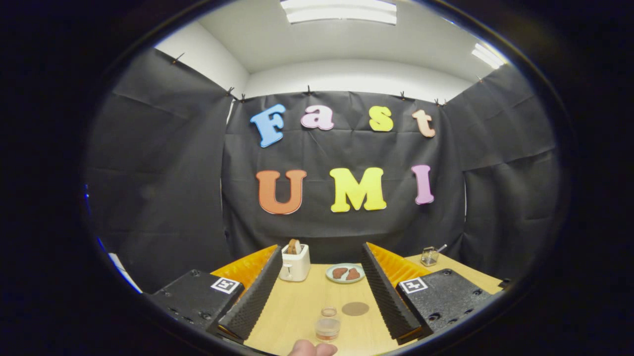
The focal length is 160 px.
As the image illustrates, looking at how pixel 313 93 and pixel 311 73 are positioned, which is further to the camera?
pixel 311 73

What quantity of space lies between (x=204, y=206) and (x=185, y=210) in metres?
0.14

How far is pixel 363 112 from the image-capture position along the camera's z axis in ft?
3.60

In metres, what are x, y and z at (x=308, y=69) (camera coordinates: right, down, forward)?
(-0.164, -1.624, 1.505)

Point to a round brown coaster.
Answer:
[355,308]

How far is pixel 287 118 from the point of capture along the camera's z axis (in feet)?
3.59

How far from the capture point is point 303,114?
110.4cm

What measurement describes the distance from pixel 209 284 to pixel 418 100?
1.76 metres

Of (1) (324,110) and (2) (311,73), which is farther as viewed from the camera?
(2) (311,73)

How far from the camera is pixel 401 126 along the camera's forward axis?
1074 mm

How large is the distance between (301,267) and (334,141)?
0.87 m

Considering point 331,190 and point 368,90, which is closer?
point 331,190

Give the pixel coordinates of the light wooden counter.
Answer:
(297, 316)

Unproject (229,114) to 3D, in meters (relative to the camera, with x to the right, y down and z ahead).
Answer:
(-0.746, -0.645, 1.046)

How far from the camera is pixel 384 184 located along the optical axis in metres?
0.98

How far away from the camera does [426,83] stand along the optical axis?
1.31 metres

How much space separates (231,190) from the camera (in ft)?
3.05

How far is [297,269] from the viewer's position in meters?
0.62

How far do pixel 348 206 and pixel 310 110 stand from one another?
2.786 feet
